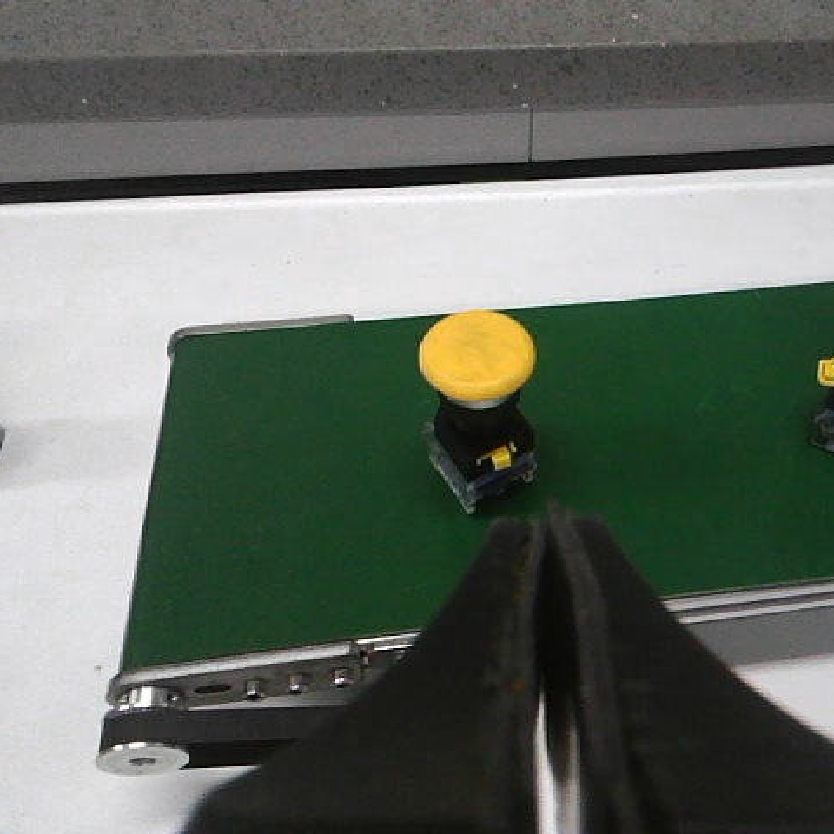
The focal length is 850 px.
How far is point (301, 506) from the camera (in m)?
0.323
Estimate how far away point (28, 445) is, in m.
0.418
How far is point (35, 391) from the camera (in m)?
0.439
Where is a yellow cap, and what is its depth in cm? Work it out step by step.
Position in the image: (478, 351)
Edges: (419, 357), (536, 357)
Apparent size = 536 - 419 = 117 px
Actual size ≈ 3.7 cm
Depth = focal length · actual size / apparent size = 850 · 3.7 / 117 = 26.9 cm
